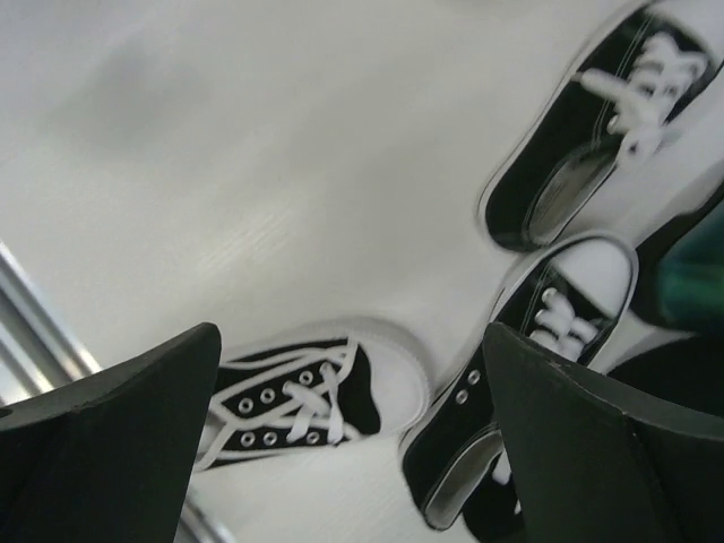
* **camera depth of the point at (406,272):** 0.366 m
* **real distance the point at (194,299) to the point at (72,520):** 0.305 m
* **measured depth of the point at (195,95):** 0.358 m
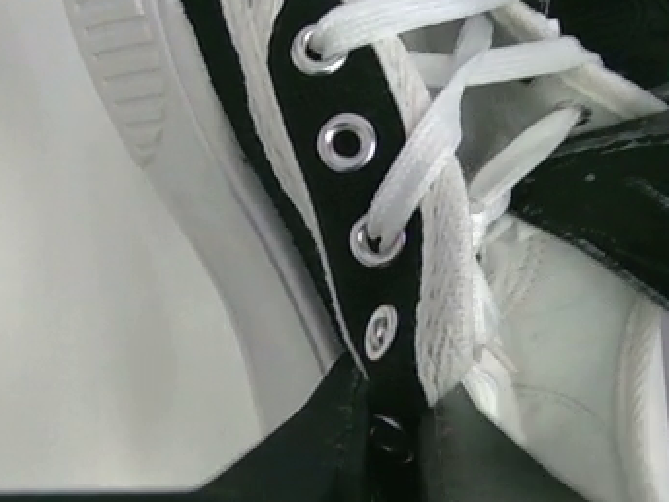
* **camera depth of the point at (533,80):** 0.157 m
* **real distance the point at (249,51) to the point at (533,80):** 0.063 m
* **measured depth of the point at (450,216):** 0.127 m
